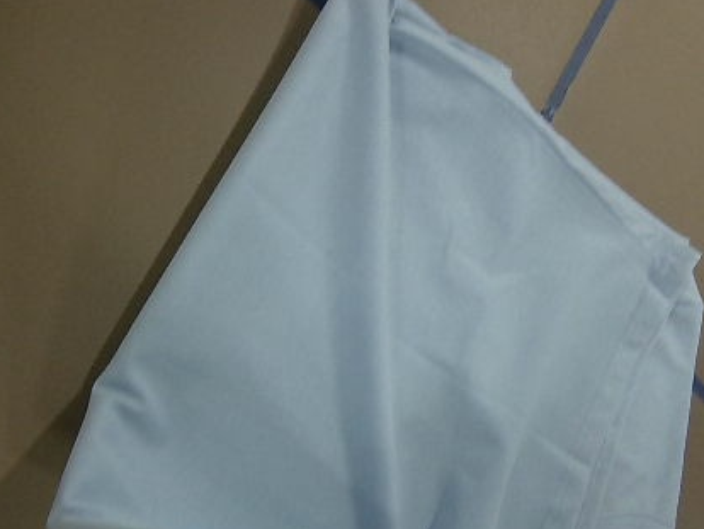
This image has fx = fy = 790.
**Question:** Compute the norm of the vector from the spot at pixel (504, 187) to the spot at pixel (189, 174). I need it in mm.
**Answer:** about 191 millimetres

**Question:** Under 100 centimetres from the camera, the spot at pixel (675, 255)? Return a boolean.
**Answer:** true

